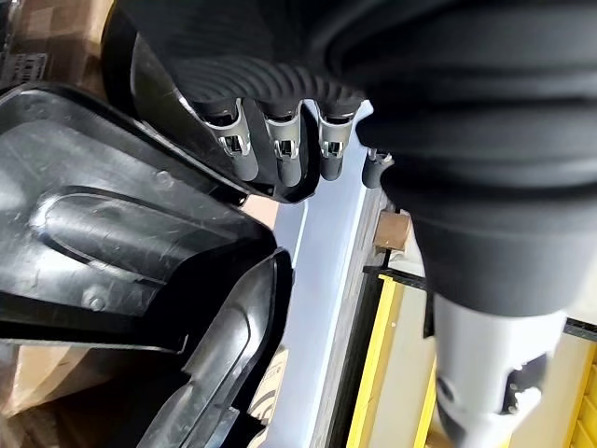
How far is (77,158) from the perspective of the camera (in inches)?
9.13

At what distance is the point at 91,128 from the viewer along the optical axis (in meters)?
0.227

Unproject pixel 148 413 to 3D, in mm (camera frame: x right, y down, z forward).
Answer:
(-124, 138, 233)

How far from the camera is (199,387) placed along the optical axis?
0.919ft

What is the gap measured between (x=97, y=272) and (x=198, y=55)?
25.3 cm

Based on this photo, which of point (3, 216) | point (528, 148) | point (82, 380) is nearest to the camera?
point (528, 148)

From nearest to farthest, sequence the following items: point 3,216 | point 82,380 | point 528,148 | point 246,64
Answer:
point 528,148, point 246,64, point 3,216, point 82,380

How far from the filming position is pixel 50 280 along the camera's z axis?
0.758 feet

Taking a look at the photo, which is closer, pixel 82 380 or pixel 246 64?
pixel 246 64

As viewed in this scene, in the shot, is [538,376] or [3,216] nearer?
[538,376]

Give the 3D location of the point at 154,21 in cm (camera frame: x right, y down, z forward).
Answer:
(-3.5, -5.1, 6.8)

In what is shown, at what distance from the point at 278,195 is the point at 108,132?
20.4cm

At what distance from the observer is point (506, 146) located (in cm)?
4.5

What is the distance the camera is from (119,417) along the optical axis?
239 millimetres

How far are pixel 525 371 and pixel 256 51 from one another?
0.094 meters

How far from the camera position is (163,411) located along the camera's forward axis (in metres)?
0.239

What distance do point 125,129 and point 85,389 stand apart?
246 millimetres

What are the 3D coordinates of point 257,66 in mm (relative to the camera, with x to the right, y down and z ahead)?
(-12, -46, 77)

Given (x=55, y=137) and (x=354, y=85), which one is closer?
(x=354, y=85)

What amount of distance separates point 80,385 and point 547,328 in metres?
0.360

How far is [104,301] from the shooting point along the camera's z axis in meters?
0.268

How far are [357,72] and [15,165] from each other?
257 millimetres

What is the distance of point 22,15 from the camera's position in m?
0.265
